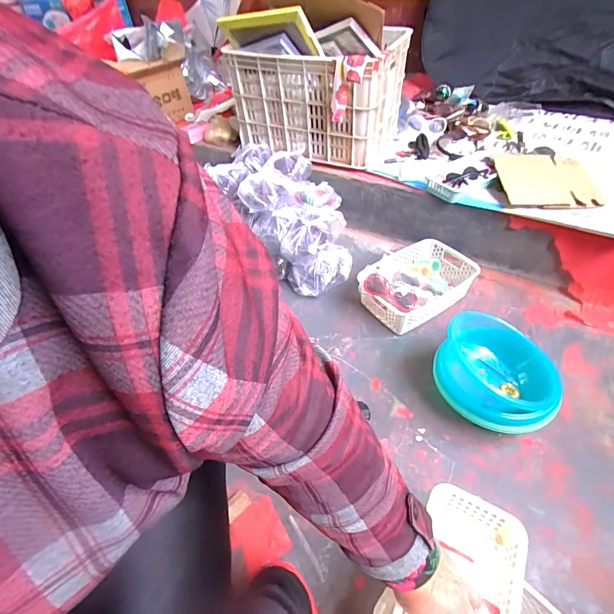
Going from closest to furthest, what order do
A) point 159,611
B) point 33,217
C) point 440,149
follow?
point 33,217 → point 159,611 → point 440,149

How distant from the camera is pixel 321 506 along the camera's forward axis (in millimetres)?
318

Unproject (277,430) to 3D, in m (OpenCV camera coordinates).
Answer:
(-0.019, 0.082, 0.241)

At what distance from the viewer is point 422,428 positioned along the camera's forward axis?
754 mm

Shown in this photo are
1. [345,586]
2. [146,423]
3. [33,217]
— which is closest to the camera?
[33,217]

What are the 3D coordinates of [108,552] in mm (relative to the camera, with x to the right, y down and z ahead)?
(-105, 130, 191)

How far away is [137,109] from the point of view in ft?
0.467

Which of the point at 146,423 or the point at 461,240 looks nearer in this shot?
the point at 146,423

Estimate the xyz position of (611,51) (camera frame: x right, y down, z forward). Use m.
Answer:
(1.034, -0.866, 1.228)

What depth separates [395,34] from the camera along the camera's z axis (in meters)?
1.093

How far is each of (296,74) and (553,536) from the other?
124.8 centimetres

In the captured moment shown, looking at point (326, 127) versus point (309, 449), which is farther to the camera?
point (326, 127)

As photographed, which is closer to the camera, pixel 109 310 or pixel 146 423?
pixel 109 310

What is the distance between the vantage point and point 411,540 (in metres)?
0.365

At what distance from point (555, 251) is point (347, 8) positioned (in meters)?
0.822

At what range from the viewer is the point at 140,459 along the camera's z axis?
18.1 centimetres

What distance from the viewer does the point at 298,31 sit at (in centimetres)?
102.0

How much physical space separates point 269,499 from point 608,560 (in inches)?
22.51

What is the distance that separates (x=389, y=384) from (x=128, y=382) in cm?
75.5

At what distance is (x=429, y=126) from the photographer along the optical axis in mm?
1300

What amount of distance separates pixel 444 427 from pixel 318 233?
22.19 inches

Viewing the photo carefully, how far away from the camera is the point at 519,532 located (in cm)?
50.3

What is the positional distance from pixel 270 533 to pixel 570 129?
153.2cm
